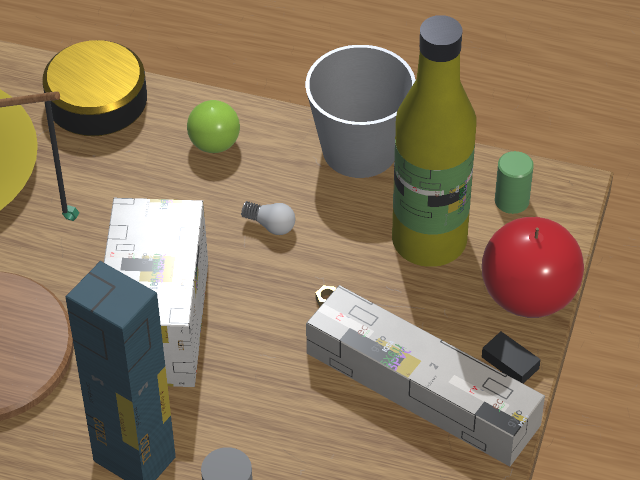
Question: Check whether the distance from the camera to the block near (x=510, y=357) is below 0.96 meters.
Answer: no

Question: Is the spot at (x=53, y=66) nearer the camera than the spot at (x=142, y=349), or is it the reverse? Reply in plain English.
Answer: When the spot at (x=53, y=66) and the spot at (x=142, y=349) are compared by distance to the camera, the closer is the spot at (x=142, y=349).

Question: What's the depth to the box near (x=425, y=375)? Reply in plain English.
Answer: Relative to the camera, the box near (x=425, y=375) sits at a depth of 1.47 meters.

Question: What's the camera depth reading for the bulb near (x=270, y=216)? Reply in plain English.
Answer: In this image, the depth of the bulb near (x=270, y=216) is roughly 1.59 meters.

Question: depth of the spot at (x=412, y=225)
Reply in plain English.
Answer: The spot at (x=412, y=225) is at a depth of 1.55 meters.

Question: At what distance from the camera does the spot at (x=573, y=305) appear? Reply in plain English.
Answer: The distance from the camera to the spot at (x=573, y=305) is 1.56 meters.

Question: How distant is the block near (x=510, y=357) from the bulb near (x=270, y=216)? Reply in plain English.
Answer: A straight line from the bulb near (x=270, y=216) to the block near (x=510, y=357) would be 0.22 meters long.

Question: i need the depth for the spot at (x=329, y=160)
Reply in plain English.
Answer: The camera depth at the spot at (x=329, y=160) is 1.64 meters.

